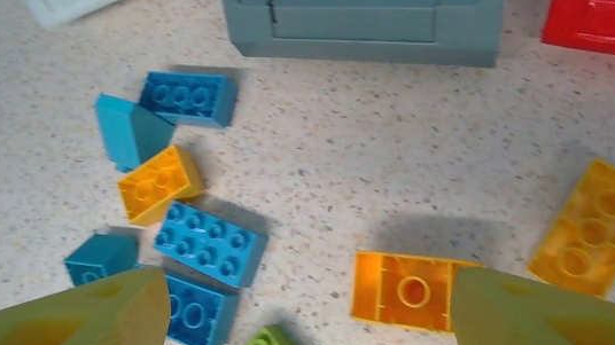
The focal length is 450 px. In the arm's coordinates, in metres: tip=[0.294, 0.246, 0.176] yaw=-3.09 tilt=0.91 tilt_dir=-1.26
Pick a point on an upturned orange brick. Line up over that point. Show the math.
Upturned orange brick: pixel (410, 289)
Where the gripper would land: (395, 304)
Error right in the image ≈ 0.007 m
Error up in the image ≈ 0.007 m
Image right, in the arm's axes = (cos(yaw), sin(yaw)) = (cos(-3.09), sin(-3.09)) = (-0.999, -0.052)
Image up, in the arm's axes = (-sin(yaw), cos(yaw)) = (0.052, -0.999)
Move = error right × image right + error up × image up = 0.007 × (-0.999, -0.052) + 0.007 × (0.052, -0.999) = (-0.007, -0.007) m
Target = tip + move = (0.294, 0.246) + (-0.007, -0.007) = (0.287, 0.239) m
Distance to move = √((-0.007)² + (-0.007)²) = 0.010 m
Lined up to begin with (within 0.02 m)? 0.010 < 0.02, so yes
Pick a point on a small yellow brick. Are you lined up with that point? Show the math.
Small yellow brick: pixel (160, 181)
Where the gripper would land: (395, 304)
Error right in the image ≈ -0.146 m
Error up in the image ≈ 0.077 m
Image right, in the arm's axes = (cos(yaw), sin(yaw)) = (cos(-3.09), sin(-3.09)) = (-0.999, -0.052)
Image up, in the arm's axes = (-sin(yaw), cos(yaw)) = (0.052, -0.999)
Move = error right × image right + error up × image up = -0.146 × (-0.999, -0.052) + 0.077 × (0.052, -0.999) = (0.150, -0.069) m
Target = tip + move = (0.294, 0.246) + (0.150, -0.069) = (0.444, 0.177) m
Distance to move = √(0.150² + (-0.069)²) = 0.165 m
Lined up (within 0.02 m)? 0.165 ≥ 0.02, so no
